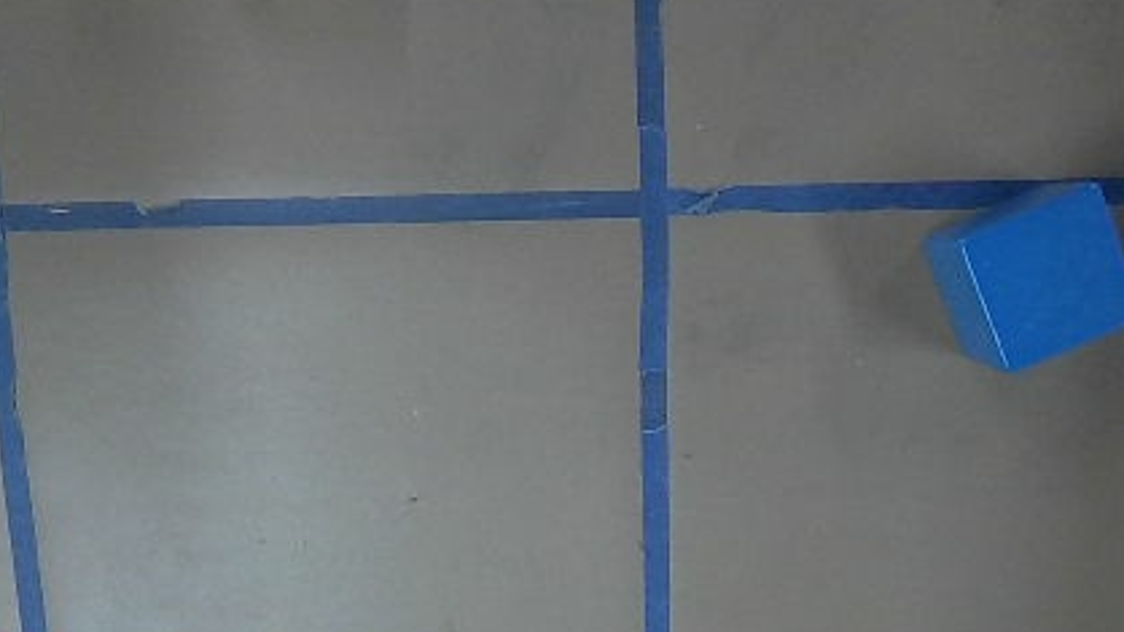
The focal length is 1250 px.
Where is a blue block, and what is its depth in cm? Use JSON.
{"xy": [1033, 275], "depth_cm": 41.1}
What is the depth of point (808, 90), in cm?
44.9
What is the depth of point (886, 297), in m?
0.464
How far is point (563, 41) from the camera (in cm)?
44.7
